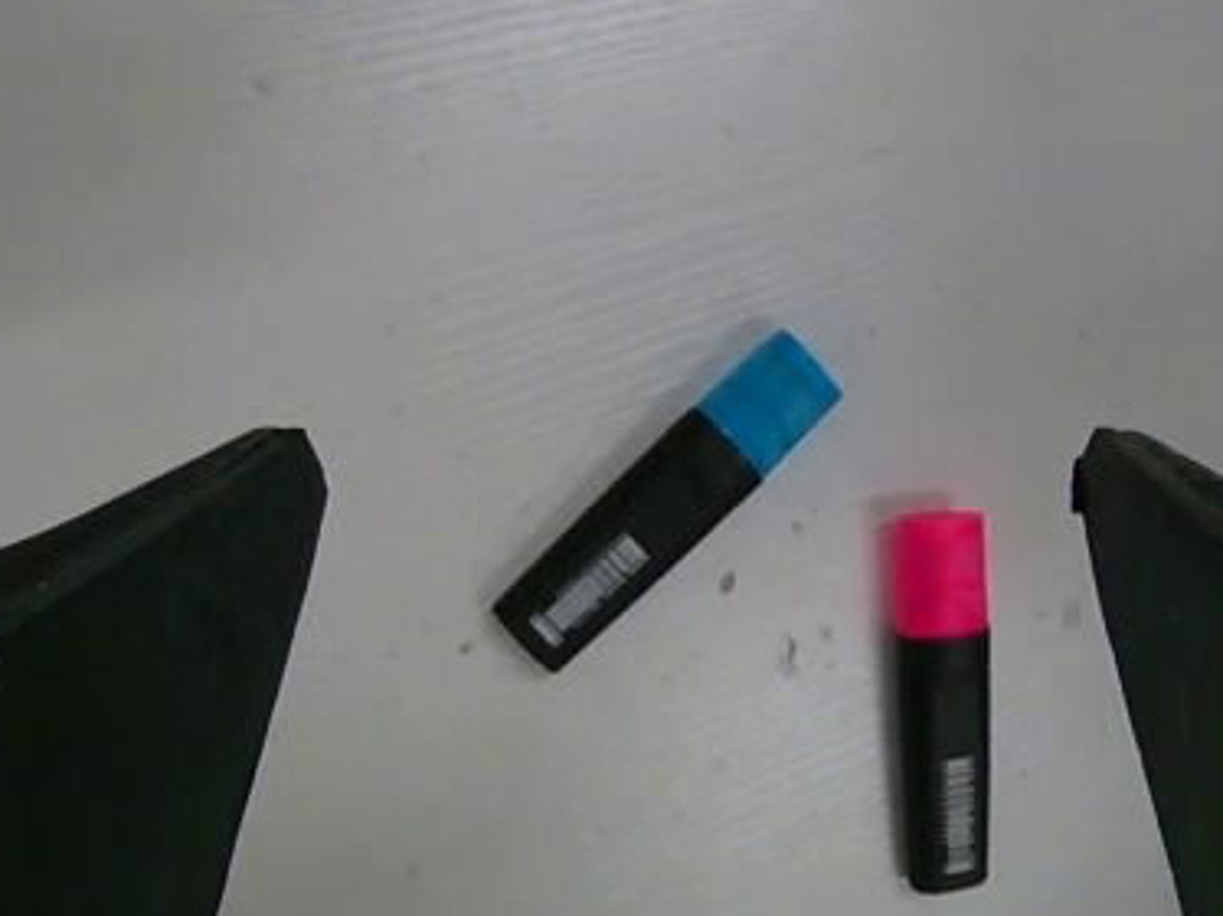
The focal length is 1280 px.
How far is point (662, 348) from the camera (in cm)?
34.1
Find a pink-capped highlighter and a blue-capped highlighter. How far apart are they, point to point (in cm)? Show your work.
Pink-capped highlighter: pixel (940, 544), depth ≈ 35.1 cm
Blue-capped highlighter: pixel (734, 436), depth ≈ 33.0 cm
Offset in the image plane ≈ 6.5 cm
Depth offset = 35.1 − 33.0 = 2.1 cm
Straight-line distance = √(offset in the image plane² + depth offset²) = √(6.5² + 2.1²) = 6.8 cm
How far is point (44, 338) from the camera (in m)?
0.29
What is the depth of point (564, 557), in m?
0.32
